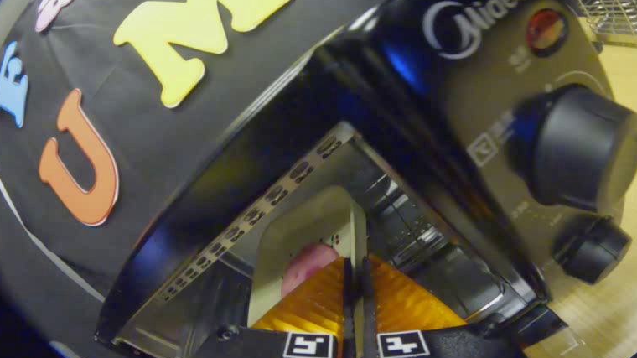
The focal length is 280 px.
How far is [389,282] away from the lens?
0.112 m

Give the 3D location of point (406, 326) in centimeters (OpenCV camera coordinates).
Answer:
(2.8, 6.0, 7.7)

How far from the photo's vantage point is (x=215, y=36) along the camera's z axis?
0.409 m

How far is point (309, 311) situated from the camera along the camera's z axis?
0.091 meters

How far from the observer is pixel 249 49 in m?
0.421

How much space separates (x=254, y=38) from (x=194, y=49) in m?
0.126

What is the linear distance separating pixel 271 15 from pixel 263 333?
516 mm

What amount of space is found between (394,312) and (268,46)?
1.576 ft

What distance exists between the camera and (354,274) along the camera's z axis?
0.127 m

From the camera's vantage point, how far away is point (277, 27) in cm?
40.7

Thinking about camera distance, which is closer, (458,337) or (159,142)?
(458,337)

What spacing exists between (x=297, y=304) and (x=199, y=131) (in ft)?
1.484

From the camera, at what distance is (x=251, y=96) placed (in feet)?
1.472

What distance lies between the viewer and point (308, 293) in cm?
10.6

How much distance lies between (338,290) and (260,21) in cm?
49.6

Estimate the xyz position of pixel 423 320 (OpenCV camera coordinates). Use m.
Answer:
(0.036, 0.060, 0.079)

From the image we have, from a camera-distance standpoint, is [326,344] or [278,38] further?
[278,38]

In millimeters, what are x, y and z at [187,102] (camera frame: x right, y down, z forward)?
(-255, -156, 445)

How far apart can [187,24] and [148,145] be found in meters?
0.284

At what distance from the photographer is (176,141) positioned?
1.519ft
